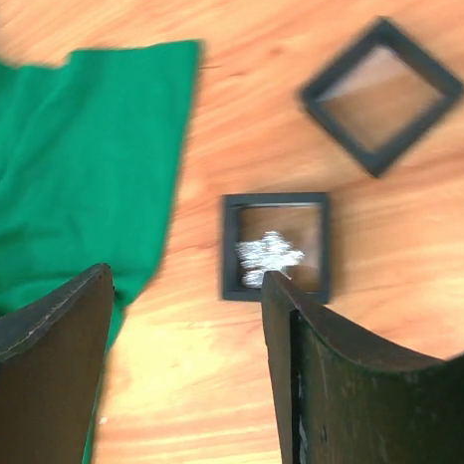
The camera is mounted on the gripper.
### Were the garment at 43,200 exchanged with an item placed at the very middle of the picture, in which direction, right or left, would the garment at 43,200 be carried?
Right.

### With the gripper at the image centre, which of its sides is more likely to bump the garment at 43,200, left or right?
Left.

